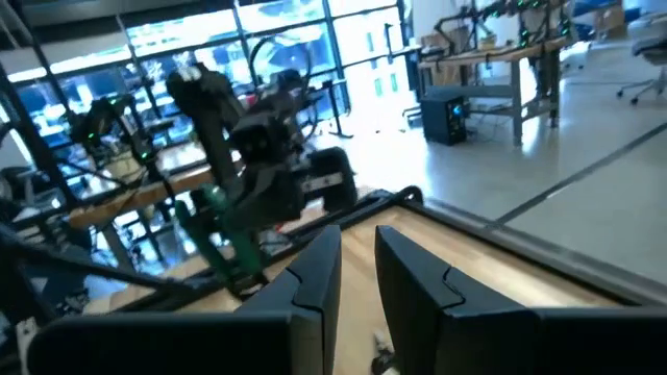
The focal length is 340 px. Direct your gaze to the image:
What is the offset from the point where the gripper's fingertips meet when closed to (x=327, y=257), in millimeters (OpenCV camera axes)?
(-11, -1, -27)

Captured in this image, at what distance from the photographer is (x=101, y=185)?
164.7 centimetres

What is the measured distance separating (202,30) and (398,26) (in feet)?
8.993

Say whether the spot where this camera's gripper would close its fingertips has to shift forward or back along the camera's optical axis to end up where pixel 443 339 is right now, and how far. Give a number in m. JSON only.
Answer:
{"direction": "back", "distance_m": 0.052}

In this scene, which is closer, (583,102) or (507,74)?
(507,74)

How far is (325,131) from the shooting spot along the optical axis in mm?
5196

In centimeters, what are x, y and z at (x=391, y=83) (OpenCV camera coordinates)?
(90.6, -152.4, 515.0)

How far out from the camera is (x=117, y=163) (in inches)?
70.04

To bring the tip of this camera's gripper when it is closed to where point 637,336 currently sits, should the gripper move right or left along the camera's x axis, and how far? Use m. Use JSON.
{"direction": "right", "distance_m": 0.022}

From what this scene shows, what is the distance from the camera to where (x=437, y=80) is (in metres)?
3.822

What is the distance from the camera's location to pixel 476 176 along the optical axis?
2789 millimetres

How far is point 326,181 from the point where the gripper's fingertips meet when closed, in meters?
0.229

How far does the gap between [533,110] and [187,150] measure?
3.239 m

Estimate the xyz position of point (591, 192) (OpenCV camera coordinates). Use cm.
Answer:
(169.7, 5.2, 219.6)

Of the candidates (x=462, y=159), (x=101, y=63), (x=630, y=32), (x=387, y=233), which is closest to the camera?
(x=387, y=233)

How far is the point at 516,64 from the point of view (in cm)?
296.8

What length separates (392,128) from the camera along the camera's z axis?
4694 millimetres

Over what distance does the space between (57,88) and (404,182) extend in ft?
8.498

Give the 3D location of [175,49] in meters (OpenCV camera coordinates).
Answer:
(-1.961, -1.695, 4.243)

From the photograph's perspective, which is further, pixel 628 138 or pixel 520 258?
pixel 628 138

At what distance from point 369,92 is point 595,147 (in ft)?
10.117

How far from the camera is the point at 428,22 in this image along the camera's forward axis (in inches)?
169.38

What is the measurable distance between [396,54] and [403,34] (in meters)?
0.292

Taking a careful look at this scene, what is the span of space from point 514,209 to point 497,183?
430 millimetres

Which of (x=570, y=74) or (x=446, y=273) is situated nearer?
(x=446, y=273)

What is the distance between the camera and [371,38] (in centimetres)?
500.1

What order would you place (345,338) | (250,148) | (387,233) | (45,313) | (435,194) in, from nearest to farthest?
(387,233) < (250,148) < (345,338) < (45,313) < (435,194)
